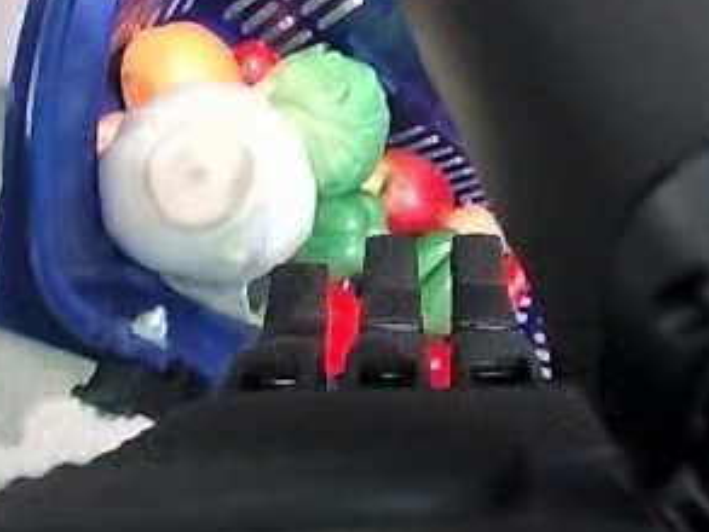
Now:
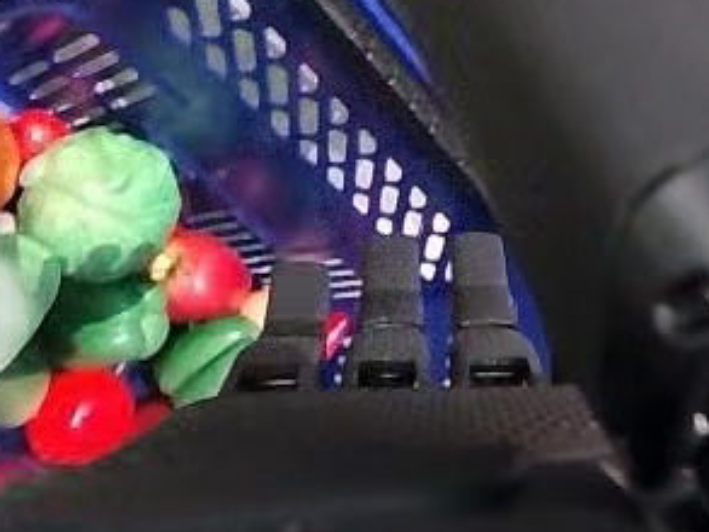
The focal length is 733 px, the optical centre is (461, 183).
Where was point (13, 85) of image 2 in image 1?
[226, 20]
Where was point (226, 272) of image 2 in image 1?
[431, 187]
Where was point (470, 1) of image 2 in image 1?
on the gripper
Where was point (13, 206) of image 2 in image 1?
hidden
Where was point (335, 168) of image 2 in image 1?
hidden
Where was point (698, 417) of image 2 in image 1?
on the gripper
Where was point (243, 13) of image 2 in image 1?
out of view
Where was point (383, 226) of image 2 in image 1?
hidden
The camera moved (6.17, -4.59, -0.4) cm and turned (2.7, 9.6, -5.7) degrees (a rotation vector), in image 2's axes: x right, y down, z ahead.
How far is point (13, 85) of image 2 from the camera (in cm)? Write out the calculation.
In image 1: (226, 20)
Lens distortion: small
Without the rotation = (226, 20) rotated by (-2.7, -9.6, 5.7) degrees = (102, 16)
Shift in x = 102 - 13 = 89 px
Pixels from centre = 102 - 461 = -359 px
Depth = (focal length * move right - pixels from centre * move ahead) / shift = (733 * 6.17 - (-359) * (-0.4)) / 89 = (4522.61 - 143.6) / 89 = 4379.01 / 89 = 49.2 cm
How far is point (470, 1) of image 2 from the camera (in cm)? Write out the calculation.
In image 1: it moves with the camera, so can't triangulate
Depth ~ 6.8 cm
